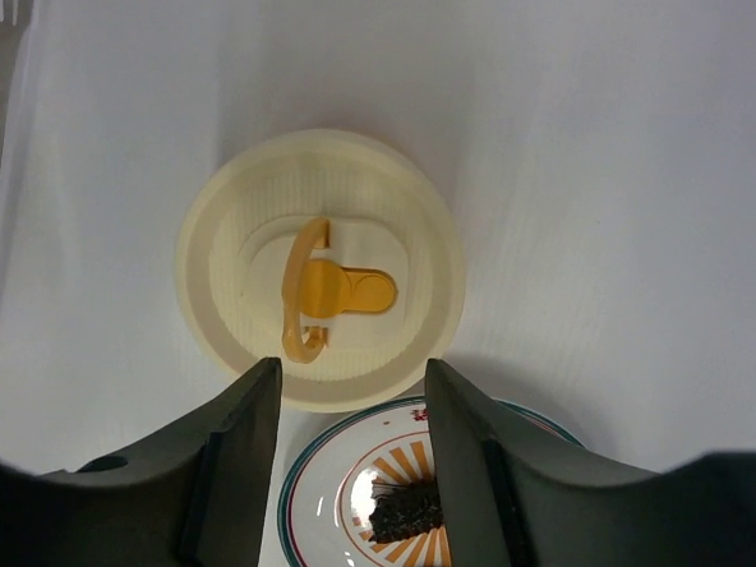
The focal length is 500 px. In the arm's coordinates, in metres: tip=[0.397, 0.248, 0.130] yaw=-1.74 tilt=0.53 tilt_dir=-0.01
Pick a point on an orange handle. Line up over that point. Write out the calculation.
Orange handle: pixel (330, 293)
Going straight down, the gripper lands at: (365, 306)
Offset right in the image ≈ -0.013 m
Offset up in the image ≈ 0.005 m
Image right, in the arm's axes = (cos(yaw), sin(yaw)) = (cos(-1.74), sin(-1.74)) = (-0.168, -0.986)
Image up, in the arm's axes = (-sin(yaw), cos(yaw)) = (0.986, -0.168)
Move = offset right × image right + offset up × image up = -0.013 × (-0.168, -0.986) + 0.005 × (0.986, -0.168) = (0.007, 0.012) m
New position = tip + move = (0.397, 0.248) + (0.007, 0.012) = (0.404, 0.260) m
Distance to move = √(0.007² + 0.012²) = 0.014 m
Lined up to begin with (within 0.02 m)? 0.014 < 0.02, so yes
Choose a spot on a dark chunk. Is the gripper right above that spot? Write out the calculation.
Dark chunk: pixel (404, 510)
Going straight down, the gripper lands at: (365, 306)
Offset right in the image ≈ 0.019 m
Offset up in the image ≈ -0.147 m
Image right, in the arm's axes = (cos(yaw), sin(yaw)) = (cos(-1.74), sin(-1.74)) = (-0.168, -0.986)
Image up, in the arm's axes = (-sin(yaw), cos(yaw)) = (0.986, -0.168)
Move = offset right × image right + offset up × image up = 0.019 × (-0.168, -0.986) + (-0.147) × (0.986, -0.168) = (-0.148, 0.006) m
New position = tip + move = (0.397, 0.248) + (-0.148, 0.006) = (0.249, 0.254) m
Distance to move = √((-0.148)² + 0.006²) = 0.148 m
Lined up (within 0.02 m)? 0.148 ≥ 0.02, so no
